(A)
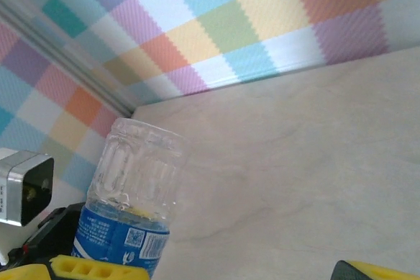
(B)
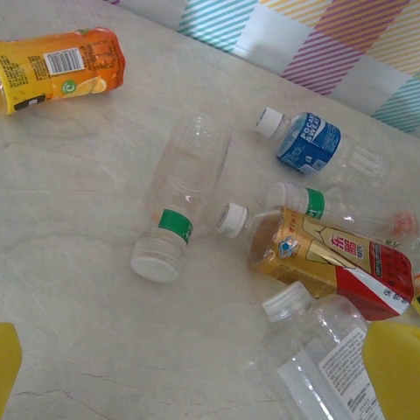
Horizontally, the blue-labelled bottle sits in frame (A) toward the left.
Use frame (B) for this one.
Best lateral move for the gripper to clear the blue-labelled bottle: left.
